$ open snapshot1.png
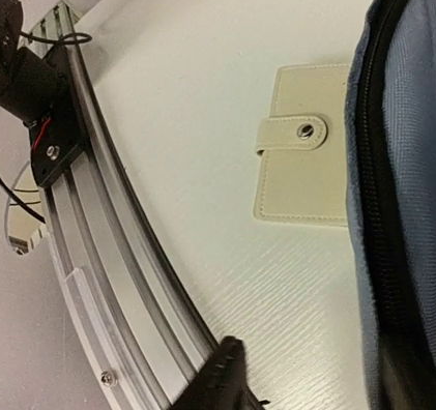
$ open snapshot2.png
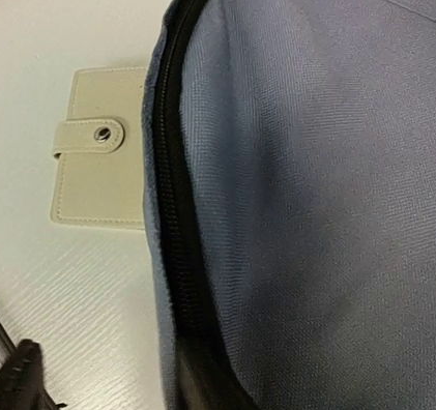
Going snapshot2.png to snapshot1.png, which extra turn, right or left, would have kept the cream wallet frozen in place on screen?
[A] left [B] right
B
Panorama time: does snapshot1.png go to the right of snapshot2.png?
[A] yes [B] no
B
